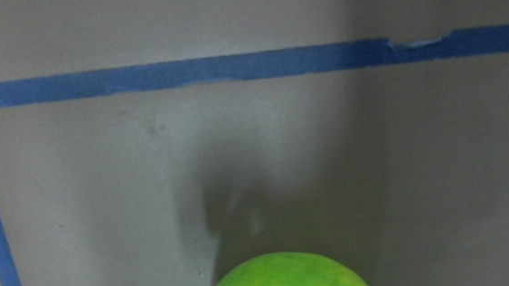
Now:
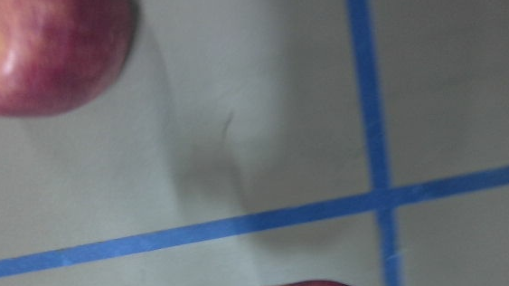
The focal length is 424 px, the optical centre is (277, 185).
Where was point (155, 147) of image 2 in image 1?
out of view
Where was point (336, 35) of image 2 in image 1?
out of view
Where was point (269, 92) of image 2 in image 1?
out of view
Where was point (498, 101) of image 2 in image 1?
out of view
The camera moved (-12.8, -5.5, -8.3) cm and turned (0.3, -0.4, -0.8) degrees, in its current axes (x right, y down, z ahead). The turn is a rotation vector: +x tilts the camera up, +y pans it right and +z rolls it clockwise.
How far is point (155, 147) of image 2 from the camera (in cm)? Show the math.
In image 1: out of view, so can't triangulate
Depth by eye ≈ 23.1 cm
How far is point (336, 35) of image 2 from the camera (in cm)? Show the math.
In image 1: out of view, so can't triangulate
Depth by eye ≈ 20.9 cm
